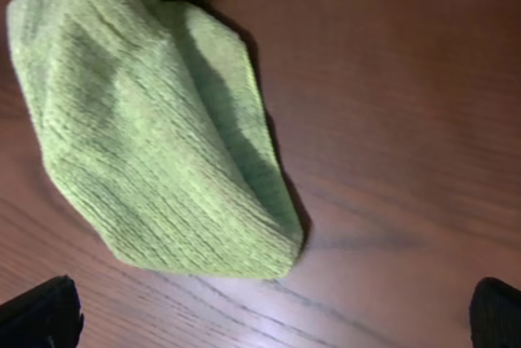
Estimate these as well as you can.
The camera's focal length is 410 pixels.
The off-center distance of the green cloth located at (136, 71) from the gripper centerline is 8.2 centimetres left.
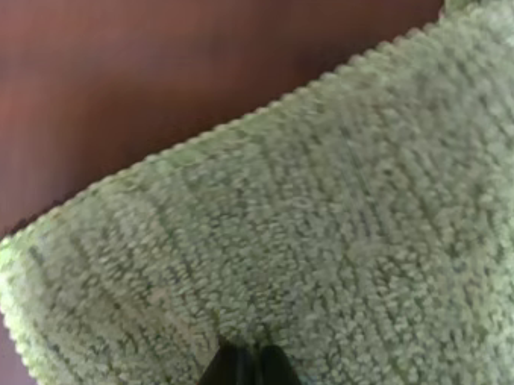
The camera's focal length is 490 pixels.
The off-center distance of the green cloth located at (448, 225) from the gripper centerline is 3.7 centimetres right.
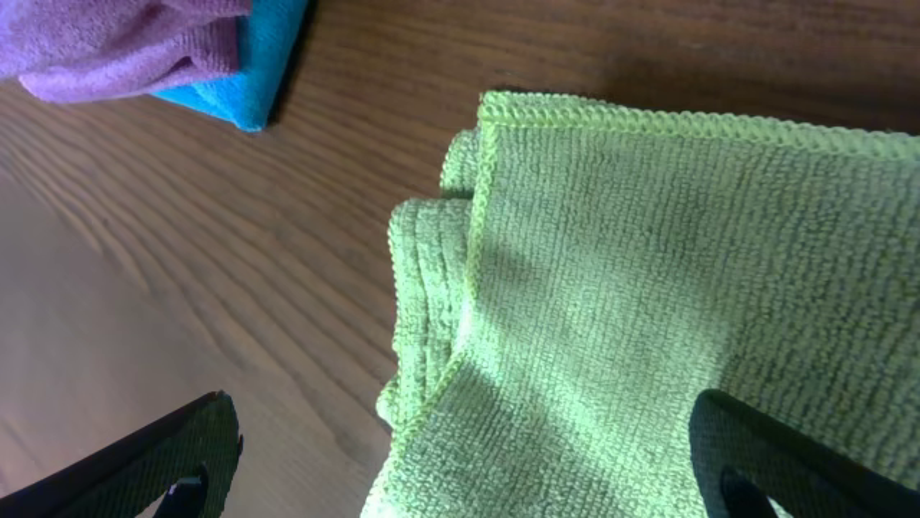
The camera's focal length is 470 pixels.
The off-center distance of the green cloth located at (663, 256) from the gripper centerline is 5.0 centimetres right.
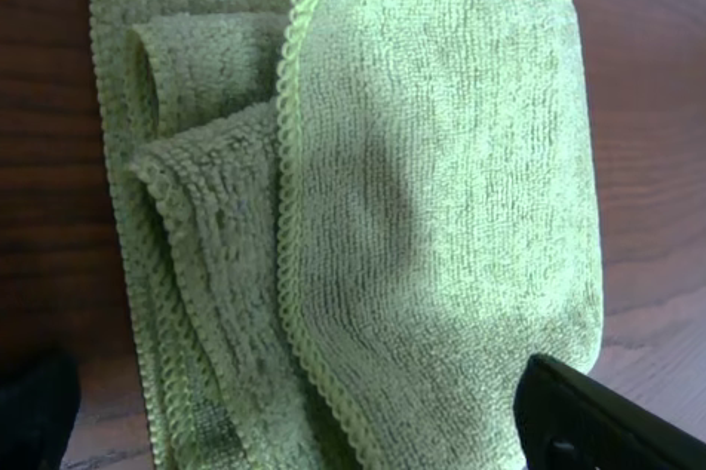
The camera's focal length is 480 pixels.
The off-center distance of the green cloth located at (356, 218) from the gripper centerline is 1.6 centimetres right.
